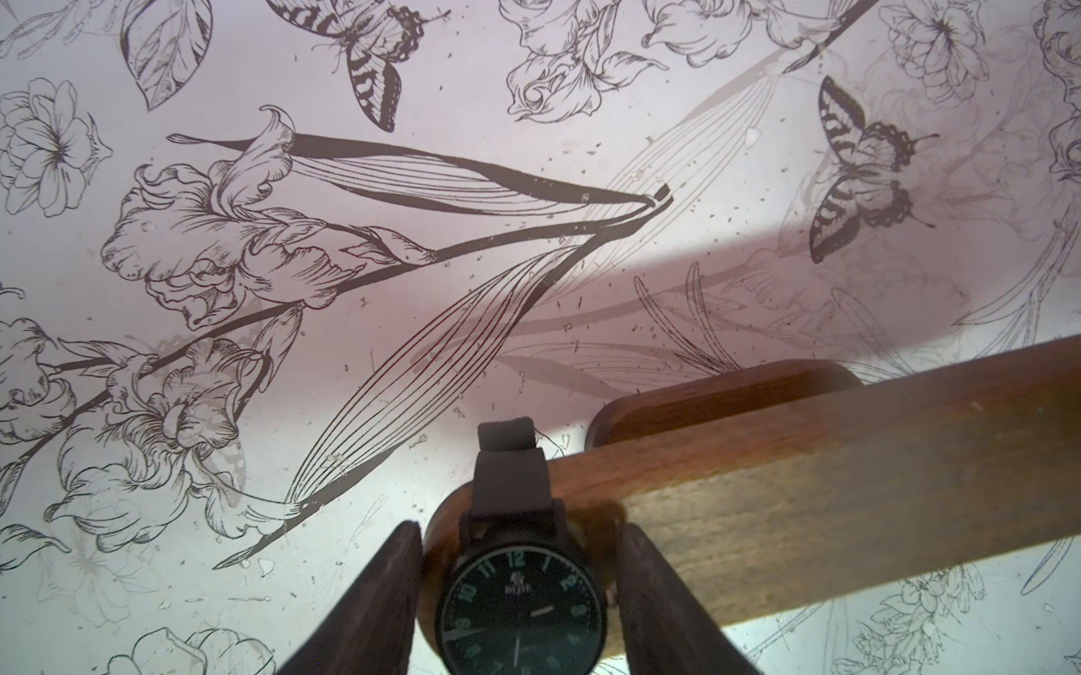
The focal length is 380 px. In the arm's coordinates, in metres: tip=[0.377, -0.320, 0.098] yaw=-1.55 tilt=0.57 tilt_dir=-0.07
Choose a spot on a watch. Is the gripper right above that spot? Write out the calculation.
Watch: pixel (523, 610)
Spot straight below the gripper: (523, 544)
Gap right in the picture ~ 0.000 m
Gap up in the picture ~ -0.005 m
Picture right, in the arm's axes = (cos(yaw), sin(yaw)) = (cos(-1.55), sin(-1.55)) = (0.021, -1.000)
Picture up, in the arm's axes = (-sin(yaw), cos(yaw)) = (1.000, 0.021)
Move = gap right * picture right + gap up * picture up = 0.000 * (0.021, -1.000) + (-0.005) * (1.000, 0.021) = (-0.005, 0.000) m
New position = tip + move = (0.377, -0.320) + (-0.005, 0.000) = (0.372, -0.320) m
Distance to move = sqrt((-0.005)**2 + 0.000**2) = 0.005 m
Lined up (within 0.02 m)? 0.005 < 0.02, so yes
